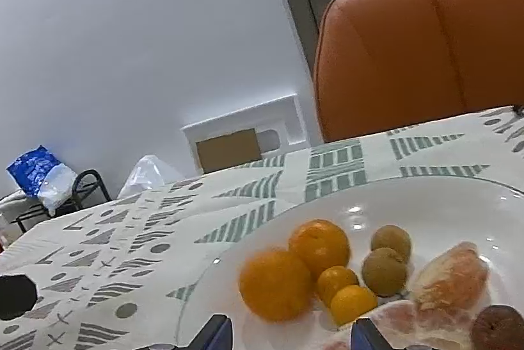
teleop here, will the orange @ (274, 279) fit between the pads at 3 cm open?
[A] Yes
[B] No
B
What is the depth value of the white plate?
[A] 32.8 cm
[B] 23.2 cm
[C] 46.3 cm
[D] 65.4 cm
B
